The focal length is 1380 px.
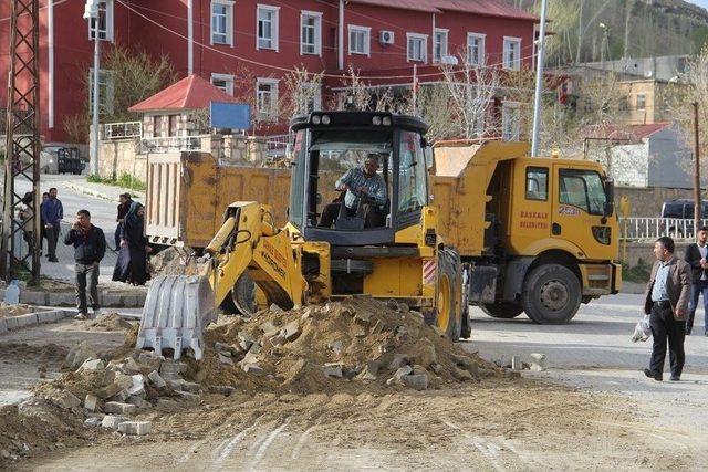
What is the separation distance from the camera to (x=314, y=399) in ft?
42.3

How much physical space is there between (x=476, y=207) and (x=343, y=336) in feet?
29.3

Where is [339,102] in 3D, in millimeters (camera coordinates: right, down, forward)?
(-677, -6064, 62406)

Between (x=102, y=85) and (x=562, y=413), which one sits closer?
(x=562, y=413)

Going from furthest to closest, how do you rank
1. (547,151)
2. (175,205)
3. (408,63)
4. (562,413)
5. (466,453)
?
1. (408,63)
2. (547,151)
3. (175,205)
4. (562,413)
5. (466,453)

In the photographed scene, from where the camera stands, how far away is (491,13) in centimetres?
7469

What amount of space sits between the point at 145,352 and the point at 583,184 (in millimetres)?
12844

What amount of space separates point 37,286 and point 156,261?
2334mm

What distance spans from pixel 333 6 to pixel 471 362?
54.3m

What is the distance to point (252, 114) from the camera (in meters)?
55.9

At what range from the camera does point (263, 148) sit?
45281 mm

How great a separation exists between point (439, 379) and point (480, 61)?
60.8 metres

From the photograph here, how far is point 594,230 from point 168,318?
12.7 m

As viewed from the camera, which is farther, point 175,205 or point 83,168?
point 83,168

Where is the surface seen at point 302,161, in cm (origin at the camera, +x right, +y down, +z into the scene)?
(-64, -92, 1716)

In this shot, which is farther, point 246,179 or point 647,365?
point 246,179

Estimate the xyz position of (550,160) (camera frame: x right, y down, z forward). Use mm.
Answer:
(3417, -1309, 23969)

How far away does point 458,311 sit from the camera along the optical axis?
18797 mm

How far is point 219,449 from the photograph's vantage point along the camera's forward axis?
1032 cm

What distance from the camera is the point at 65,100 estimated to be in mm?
59812

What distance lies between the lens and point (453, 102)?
56.8 m

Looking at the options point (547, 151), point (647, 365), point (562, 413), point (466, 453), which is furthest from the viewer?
point (547, 151)

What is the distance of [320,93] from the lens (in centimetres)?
6438
